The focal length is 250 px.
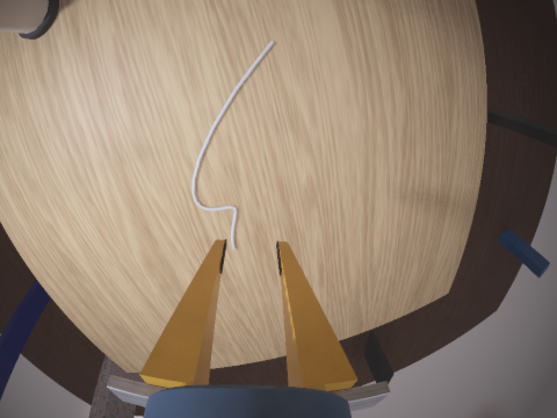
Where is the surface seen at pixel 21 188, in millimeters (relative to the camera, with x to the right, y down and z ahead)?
(-497, -40, 289)

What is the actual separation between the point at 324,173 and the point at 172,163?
0.242 m

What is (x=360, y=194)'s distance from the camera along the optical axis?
430 millimetres

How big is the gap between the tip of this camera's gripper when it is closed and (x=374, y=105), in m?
0.324

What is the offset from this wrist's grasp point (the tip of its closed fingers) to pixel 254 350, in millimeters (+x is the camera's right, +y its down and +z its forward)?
(-42, 368, 438)

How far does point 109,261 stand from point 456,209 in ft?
2.600

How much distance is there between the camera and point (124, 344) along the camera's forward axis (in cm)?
52.5

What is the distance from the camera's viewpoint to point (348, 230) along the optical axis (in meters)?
0.463

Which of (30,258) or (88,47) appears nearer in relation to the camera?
(88,47)

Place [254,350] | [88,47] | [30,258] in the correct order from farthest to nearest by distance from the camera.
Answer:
[254,350]
[30,258]
[88,47]

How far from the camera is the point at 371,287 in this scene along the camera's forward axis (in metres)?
0.562

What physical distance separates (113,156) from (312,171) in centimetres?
32.1

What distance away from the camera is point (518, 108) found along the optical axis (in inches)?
58.07

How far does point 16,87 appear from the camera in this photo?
0.209 metres

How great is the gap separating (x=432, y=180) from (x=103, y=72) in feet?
2.047

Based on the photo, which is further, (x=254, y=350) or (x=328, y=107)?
(x=254, y=350)

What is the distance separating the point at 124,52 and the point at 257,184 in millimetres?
290

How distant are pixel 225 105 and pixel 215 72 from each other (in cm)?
5.0

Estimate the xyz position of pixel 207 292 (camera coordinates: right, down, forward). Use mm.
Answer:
(-34, 40, 110)

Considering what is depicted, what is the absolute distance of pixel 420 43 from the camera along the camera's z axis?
1.038 ft

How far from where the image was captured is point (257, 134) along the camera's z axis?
349 millimetres

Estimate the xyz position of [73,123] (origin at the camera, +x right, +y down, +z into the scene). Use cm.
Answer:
(-31.9, -13.6, 27.5)

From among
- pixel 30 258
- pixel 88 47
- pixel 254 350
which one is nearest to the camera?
pixel 88 47

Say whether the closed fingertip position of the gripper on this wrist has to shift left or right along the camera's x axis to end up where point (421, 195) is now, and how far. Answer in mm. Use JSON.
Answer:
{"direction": "right", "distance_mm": 322}

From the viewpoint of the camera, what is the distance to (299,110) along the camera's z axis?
344 mm

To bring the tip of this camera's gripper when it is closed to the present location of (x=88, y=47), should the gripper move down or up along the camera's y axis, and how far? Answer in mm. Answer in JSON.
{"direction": "up", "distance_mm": 266}

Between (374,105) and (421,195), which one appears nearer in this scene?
(374,105)
